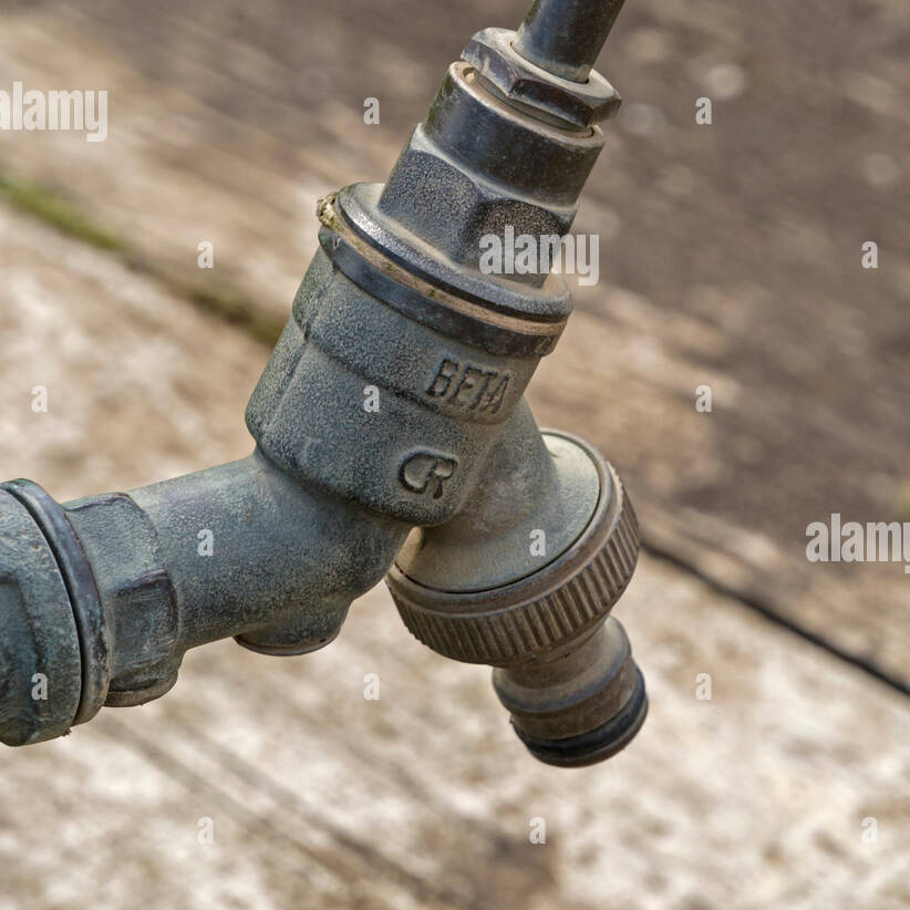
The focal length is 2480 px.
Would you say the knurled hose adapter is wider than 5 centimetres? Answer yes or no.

No

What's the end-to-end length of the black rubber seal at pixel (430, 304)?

3.3 centimetres

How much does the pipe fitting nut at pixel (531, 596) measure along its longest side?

3.4 centimetres

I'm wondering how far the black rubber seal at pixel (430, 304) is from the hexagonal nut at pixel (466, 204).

1.4 centimetres

